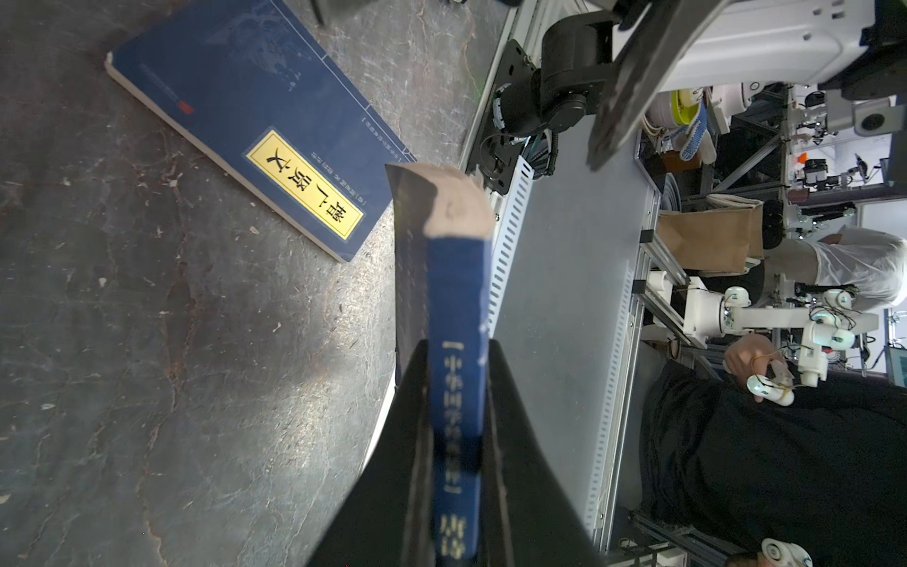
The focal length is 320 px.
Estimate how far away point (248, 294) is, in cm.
26.2
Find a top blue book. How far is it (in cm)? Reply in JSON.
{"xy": [228, 67], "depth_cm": 23.9}
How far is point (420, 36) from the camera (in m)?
0.356
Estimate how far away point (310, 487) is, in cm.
26.6
